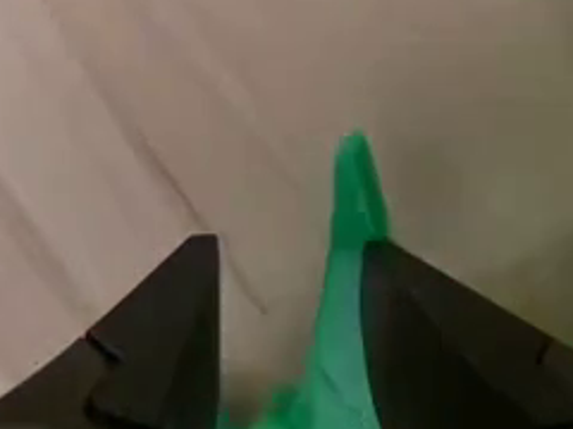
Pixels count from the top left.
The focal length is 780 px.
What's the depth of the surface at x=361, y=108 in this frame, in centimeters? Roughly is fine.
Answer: 13 cm
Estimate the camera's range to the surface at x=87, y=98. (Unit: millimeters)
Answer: 126 mm
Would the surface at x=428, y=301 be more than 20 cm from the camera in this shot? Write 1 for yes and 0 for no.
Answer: 0
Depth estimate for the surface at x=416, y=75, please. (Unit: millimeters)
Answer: 123 mm
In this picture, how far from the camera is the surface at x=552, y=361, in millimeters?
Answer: 74 mm
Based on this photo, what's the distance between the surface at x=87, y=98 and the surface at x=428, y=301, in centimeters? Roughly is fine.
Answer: 7 cm
